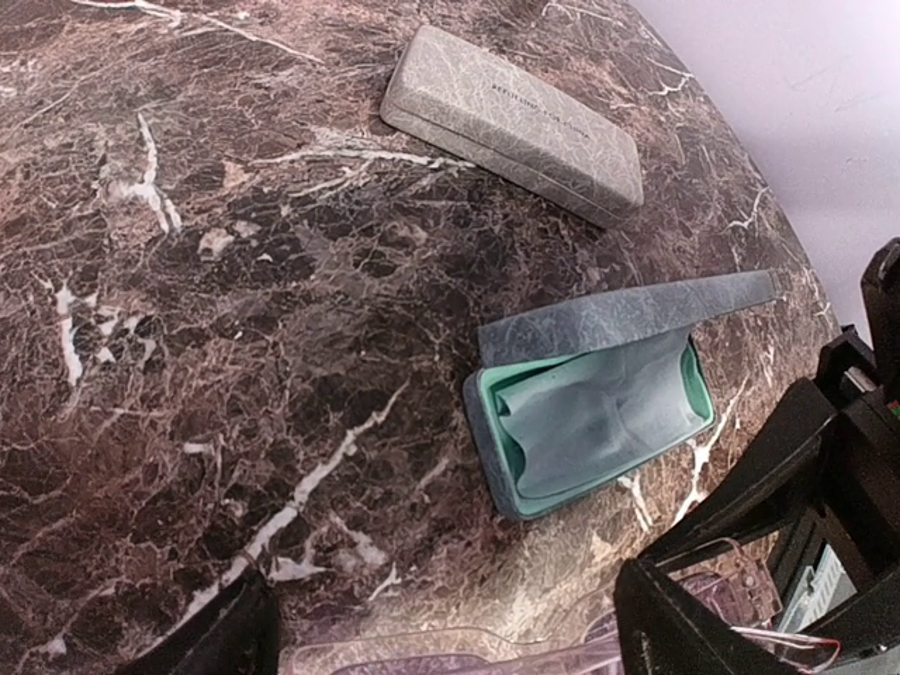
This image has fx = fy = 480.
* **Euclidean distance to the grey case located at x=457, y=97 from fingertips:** 21.7 centimeters
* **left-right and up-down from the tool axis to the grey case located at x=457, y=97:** 0.6 centimeters right, 10.7 centimeters up
